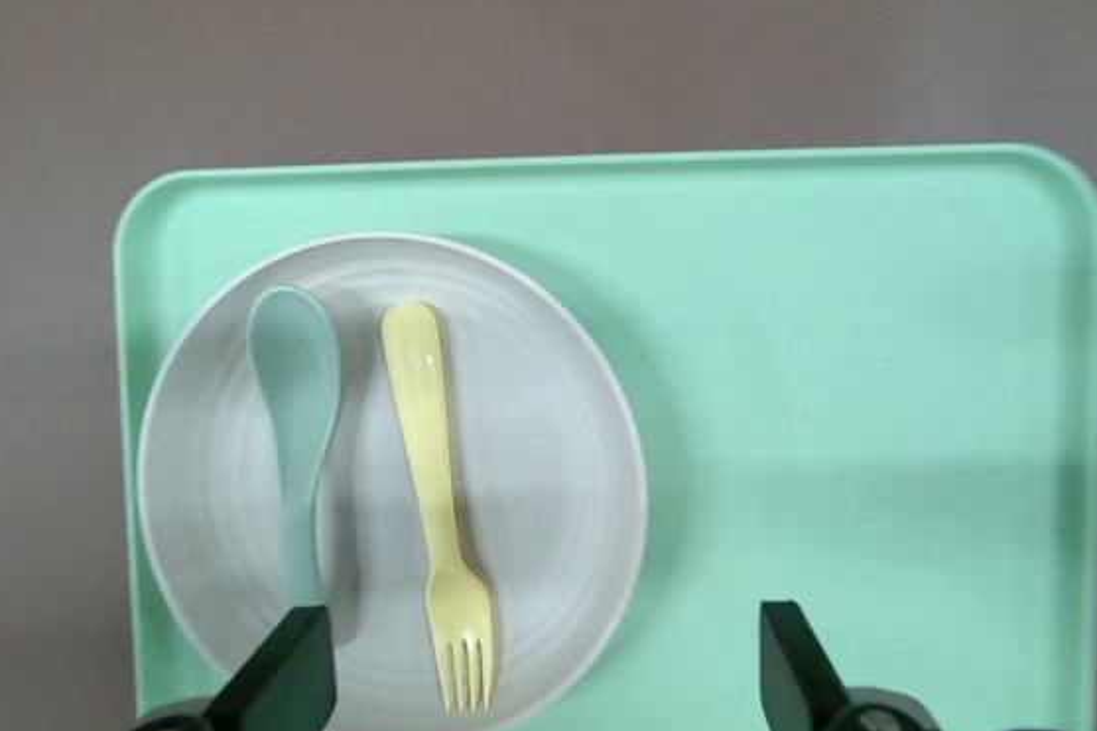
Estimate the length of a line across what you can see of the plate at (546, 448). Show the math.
Physical size ~ 19.5 cm
Opposite edges: (171, 355), (619, 615)
Size in pixels = sqrt((619 - 171)**2 + (615 - 355)**2) = 518 px
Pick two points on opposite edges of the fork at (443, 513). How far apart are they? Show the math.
Physical size ~ 15.9 cm
Opposite edges: (409, 303), (476, 707)
Size in pixels = sqrt((476 - 409)**2 + (707 - 303)**2) = 410 px
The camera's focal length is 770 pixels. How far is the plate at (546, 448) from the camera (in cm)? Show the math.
Depth = focal length * physical size / size in pixels = 770 * 19.5 / 518 = 29.0 cm
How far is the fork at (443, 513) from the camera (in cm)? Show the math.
Depth = focal length * physical size / size in pixels = 770 * 15.9 / 410 = 29.9 cm
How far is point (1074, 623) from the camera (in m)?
0.283
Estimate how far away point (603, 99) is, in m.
0.296
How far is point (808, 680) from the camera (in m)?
0.119
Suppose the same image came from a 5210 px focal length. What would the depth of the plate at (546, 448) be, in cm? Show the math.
Depth = focal length * physical size / size in pixels = 5210 * 19.5 / 518 = 196.1 cm
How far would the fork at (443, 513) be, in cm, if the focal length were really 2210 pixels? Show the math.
Depth = focal length * physical size / size in pixels = 2210 * 15.9 / 410 = 85.7 cm
